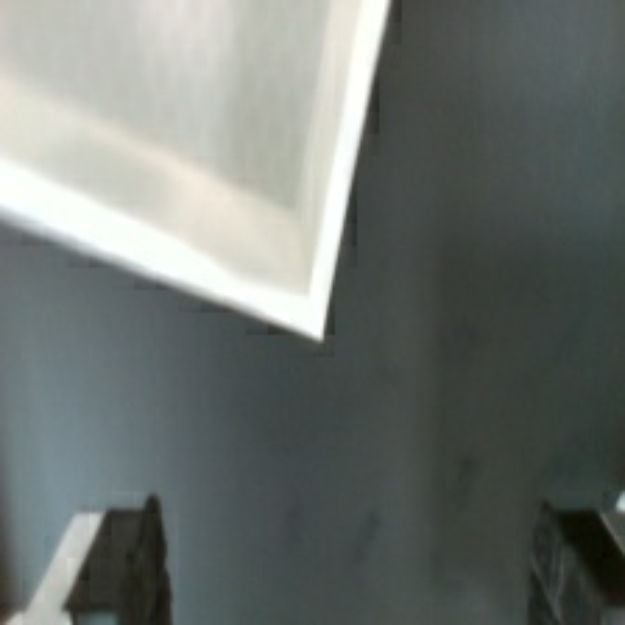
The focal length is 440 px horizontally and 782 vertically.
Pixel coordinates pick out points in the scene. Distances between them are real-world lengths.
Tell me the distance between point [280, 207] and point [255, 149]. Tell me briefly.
Straight line: 1.3 centimeters.
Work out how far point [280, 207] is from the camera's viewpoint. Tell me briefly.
Looks like 13.9 centimeters.
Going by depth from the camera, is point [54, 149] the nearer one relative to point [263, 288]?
Nope.
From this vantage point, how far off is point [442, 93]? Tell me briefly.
Its depth is about 13.8 centimeters.
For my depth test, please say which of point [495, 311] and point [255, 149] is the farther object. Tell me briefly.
The farther one is point [495, 311].
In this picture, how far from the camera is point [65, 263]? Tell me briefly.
13.6 centimeters or so.
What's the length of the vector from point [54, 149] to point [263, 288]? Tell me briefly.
Roughly 7.1 centimeters.
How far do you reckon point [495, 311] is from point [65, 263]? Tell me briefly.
roughly 14.3 centimeters
